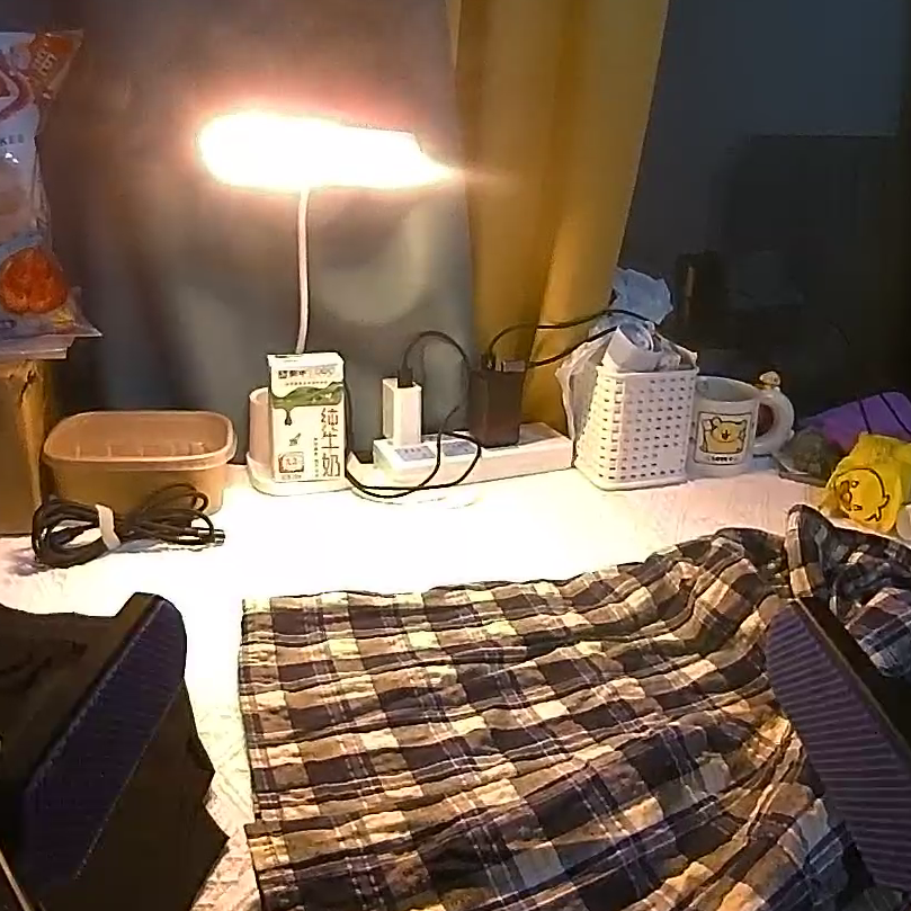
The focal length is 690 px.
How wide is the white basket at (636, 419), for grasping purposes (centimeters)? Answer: My estimate is 10.9 cm.
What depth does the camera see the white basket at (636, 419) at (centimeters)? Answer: It's roughly 62.1 cm from the lens.
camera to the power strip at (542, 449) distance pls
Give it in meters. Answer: About 0.670 m from the camera.
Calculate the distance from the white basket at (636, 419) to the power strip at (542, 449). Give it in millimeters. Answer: 101 mm
